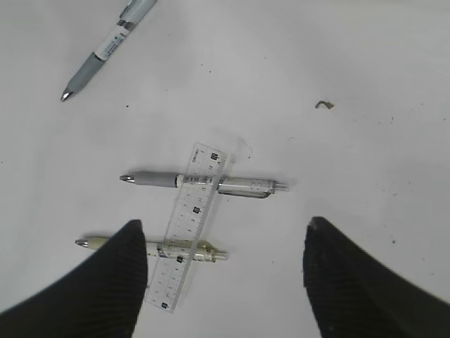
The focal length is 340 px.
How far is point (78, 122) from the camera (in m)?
0.319
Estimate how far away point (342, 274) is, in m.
0.088
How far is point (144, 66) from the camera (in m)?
0.294
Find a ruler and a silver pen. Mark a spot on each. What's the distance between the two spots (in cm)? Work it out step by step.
Ruler: at (207, 162), depth ≈ 29.6 cm
Silver pen: at (176, 250), depth ≈ 31.1 cm
Offset in the image plane ≈ 8.4 cm
Depth offset = 31.1 − 29.6 = 1.5 cm
Distance = √(offset in the image plane² + depth offset²) = √(8.4² + 1.5²) = 8.5 cm
